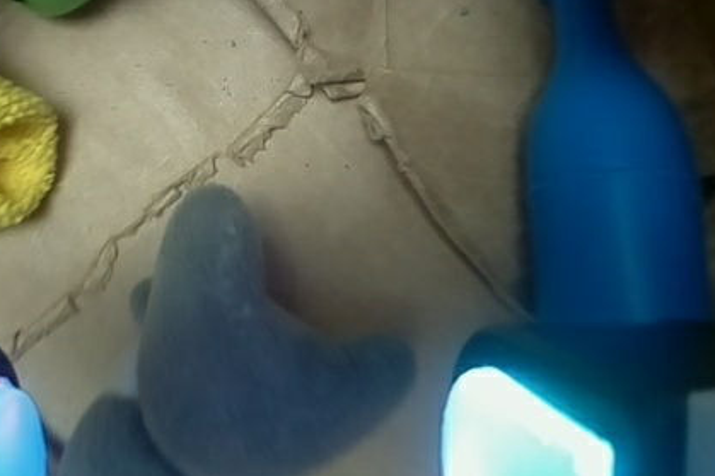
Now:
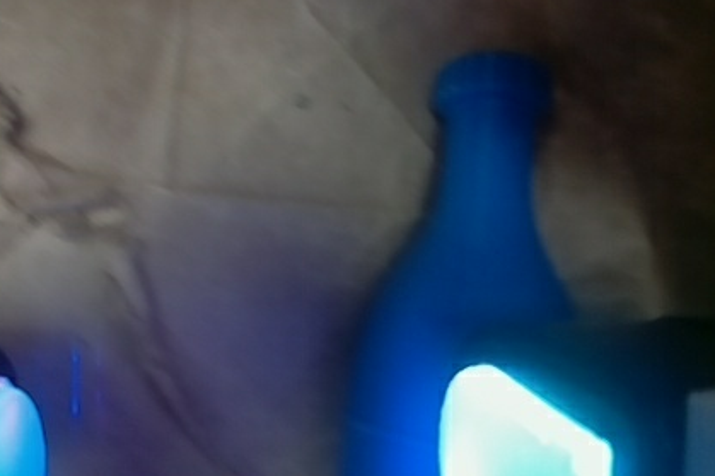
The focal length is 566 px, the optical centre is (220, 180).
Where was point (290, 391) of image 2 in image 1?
[480, 192]
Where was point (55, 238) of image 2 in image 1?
[325, 103]
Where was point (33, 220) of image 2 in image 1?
[312, 93]
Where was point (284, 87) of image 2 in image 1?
[453, 0]
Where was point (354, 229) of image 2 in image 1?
[509, 86]
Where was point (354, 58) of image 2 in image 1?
out of view
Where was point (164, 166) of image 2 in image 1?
[385, 55]
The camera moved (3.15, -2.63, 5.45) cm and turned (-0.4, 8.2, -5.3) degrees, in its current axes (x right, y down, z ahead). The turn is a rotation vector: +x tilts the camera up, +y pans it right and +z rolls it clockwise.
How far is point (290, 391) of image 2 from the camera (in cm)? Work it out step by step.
Same point in image 1: (480, 192)
Lens distortion: small
With the camera's turn undone = (480, 192) rotated by (0.4, -8.2, 5.3) degrees = (386, 207)
Disparity in y = 207 − 391 = -184 px
Pixels from centre = 207 − 180 = 27 px
Depth = (focal length × move down − pixels from centre × move ahead) / disparity = (566 × (-2.63) − 27 × 5.45) / (-184) = (-1488.58 − 147.15) / (-184) = -1635.73 / (-184) = 8.9 cm
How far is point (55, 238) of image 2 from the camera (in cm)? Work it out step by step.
Same point in image 1: (325, 103)
Lens distortion: small
With the camera's turn undone = (325, 103) rotated by (0.4, -8.2, 5.3) degrees = (250, 106)
Disparity in x = 250 − 55 = 195 px
Pixels from centre = 250 − 220 = 30 px
Depth = (focal length × move right − pixels from centre × move ahead) / disparity = (566 × 3.15 − 30 × 5.45) / 195 = (1782.9 − 163.5) / 195 = 1619.4 / 195 = 8.3 cm
